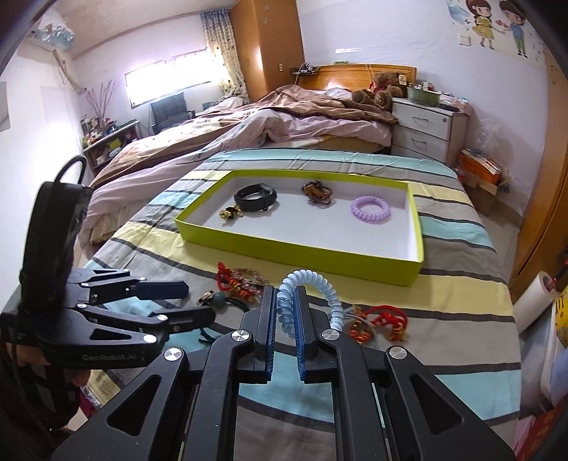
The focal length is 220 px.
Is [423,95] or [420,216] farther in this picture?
[423,95]

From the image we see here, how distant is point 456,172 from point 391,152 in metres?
0.45

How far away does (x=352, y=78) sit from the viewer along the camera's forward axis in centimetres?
153.0

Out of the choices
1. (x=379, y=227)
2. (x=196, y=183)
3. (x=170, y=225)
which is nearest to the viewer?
(x=379, y=227)

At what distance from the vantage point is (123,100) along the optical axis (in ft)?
5.88

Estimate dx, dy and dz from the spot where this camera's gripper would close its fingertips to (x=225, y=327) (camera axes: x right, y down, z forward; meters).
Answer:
(-0.051, 0.041, 0.045)

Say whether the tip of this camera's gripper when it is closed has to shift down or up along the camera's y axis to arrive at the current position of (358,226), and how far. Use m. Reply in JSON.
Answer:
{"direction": "up", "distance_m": 0.051}

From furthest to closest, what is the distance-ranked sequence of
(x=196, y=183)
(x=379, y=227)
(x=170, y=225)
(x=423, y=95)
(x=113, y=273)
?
(x=423, y=95) → (x=196, y=183) → (x=170, y=225) → (x=379, y=227) → (x=113, y=273)

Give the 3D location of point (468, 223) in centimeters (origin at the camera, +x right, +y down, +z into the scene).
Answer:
(25.8, -2.0, 22.2)

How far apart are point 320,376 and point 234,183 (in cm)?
34.1

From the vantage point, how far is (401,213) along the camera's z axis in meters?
0.26

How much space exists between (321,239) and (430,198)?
199mm

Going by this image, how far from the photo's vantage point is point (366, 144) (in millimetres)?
1098

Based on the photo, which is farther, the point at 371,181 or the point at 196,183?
the point at 196,183

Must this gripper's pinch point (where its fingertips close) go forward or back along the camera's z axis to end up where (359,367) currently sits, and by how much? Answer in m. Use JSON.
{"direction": "back", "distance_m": 0.072}

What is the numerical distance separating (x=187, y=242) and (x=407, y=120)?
1.31 m

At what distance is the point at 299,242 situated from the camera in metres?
0.24

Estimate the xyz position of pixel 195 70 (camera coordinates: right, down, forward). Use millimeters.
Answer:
(-1155, -2241, 2102)

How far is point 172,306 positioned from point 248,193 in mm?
209

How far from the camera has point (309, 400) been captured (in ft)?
0.39

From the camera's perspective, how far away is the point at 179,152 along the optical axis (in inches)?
32.57

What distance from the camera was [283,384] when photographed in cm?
13.1

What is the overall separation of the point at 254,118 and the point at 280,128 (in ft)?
0.50

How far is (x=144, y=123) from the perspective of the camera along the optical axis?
2.10 m

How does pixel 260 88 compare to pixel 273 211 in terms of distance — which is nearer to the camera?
pixel 273 211

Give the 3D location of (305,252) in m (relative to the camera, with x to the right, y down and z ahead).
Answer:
(0.021, 0.013, 0.195)

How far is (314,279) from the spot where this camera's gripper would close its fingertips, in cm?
2.3
